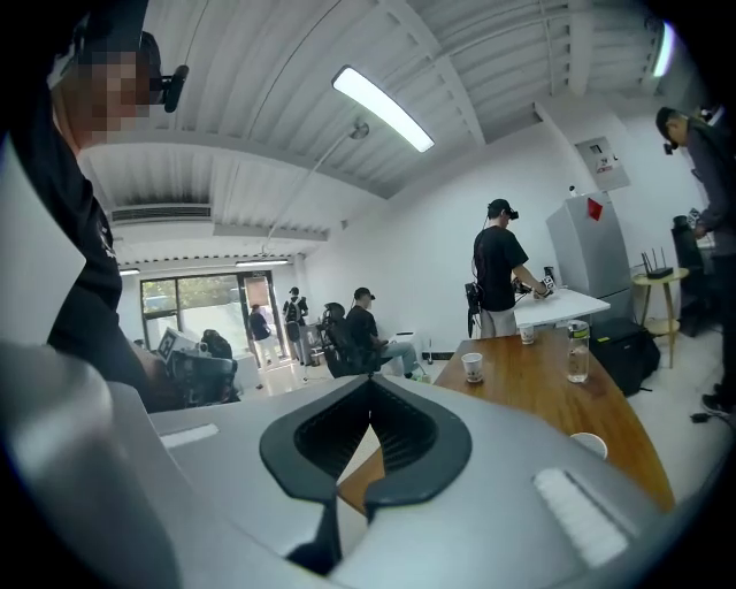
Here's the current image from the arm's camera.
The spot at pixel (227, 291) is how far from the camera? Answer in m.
I'd say 3.72 meters.

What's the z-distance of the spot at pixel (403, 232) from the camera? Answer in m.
2.63 meters or so.

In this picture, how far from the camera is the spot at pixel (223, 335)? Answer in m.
3.47 meters, roughly.

